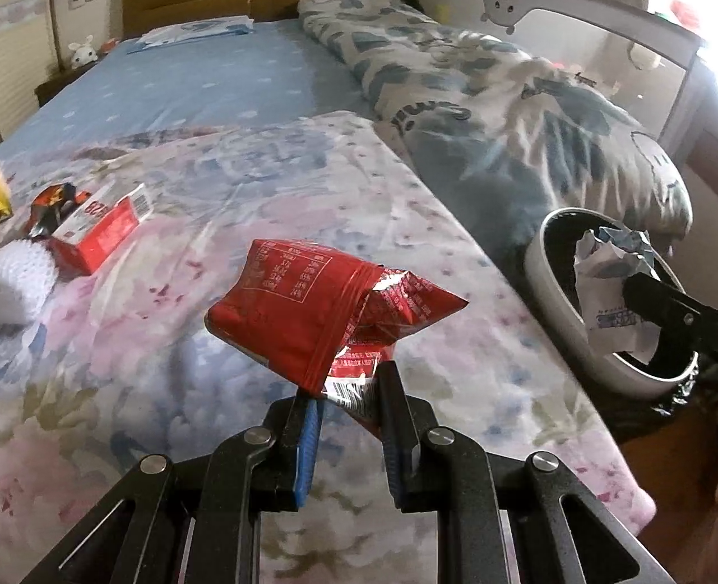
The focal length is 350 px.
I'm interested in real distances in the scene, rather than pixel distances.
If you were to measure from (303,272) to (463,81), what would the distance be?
0.592 m

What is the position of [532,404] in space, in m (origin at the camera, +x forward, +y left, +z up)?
(0.181, -0.104, -0.067)

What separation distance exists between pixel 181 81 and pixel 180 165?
728mm

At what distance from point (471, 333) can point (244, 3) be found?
2.259 meters

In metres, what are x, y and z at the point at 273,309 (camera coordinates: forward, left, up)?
(0.102, 0.026, -0.005)

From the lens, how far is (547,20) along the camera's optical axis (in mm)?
786

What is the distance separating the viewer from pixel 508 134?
0.385m

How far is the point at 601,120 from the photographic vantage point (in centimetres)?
42.7

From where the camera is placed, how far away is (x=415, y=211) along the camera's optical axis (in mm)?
287

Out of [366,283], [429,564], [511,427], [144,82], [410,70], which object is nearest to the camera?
[366,283]

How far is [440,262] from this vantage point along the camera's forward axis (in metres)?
0.250

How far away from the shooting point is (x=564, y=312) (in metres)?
0.214

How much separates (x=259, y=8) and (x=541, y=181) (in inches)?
82.64

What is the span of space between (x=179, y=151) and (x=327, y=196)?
0.647ft

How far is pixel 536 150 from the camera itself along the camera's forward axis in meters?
0.372

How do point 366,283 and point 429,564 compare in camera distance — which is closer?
point 366,283

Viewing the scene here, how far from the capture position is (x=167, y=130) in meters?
0.499

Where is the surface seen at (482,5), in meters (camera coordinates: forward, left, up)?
(1.070, -0.568, 1.264)

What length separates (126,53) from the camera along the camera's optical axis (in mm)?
1131

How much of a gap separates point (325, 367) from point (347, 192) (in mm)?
231

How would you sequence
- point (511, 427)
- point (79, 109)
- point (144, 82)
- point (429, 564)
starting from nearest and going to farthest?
1. point (429, 564)
2. point (511, 427)
3. point (79, 109)
4. point (144, 82)

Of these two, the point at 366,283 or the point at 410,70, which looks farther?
the point at 410,70

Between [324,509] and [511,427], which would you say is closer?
[324,509]
